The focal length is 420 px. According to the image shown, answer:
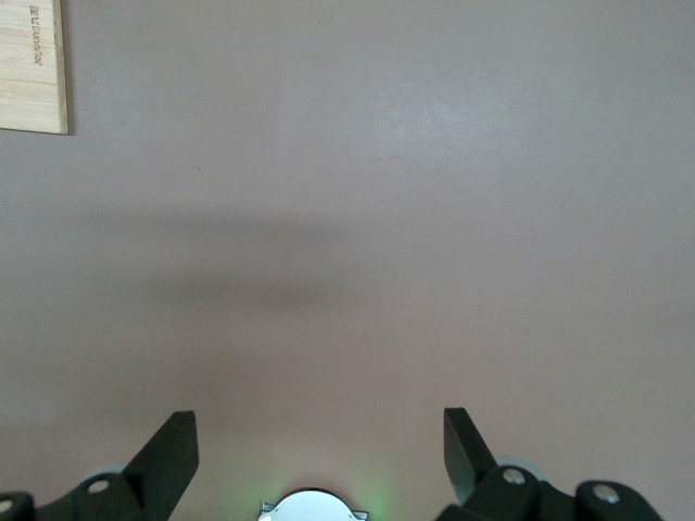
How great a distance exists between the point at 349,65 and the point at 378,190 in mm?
169

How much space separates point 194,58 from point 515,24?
423 mm

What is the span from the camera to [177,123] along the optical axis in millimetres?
577

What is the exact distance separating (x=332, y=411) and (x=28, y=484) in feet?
1.777

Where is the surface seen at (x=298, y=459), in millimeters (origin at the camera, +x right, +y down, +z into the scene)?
(-86, 327, 692)

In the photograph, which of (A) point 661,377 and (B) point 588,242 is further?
(A) point 661,377

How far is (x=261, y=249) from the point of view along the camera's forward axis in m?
0.614

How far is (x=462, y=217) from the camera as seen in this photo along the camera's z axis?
0.597 metres

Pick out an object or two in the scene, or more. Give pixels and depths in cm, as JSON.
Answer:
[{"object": "board", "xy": [33, 65], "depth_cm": 54.8}]

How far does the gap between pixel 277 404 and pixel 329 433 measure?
0.098 metres

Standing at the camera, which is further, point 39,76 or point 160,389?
point 160,389

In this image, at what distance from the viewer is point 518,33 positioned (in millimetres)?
541

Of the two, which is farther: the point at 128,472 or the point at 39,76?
the point at 39,76

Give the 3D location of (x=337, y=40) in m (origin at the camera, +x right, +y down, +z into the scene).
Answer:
(-0.017, -0.291, 0.549)

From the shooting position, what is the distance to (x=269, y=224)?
60.5 cm

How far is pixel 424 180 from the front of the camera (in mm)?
587

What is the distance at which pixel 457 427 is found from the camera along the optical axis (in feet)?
0.438

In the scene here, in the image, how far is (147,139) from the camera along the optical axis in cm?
58.2
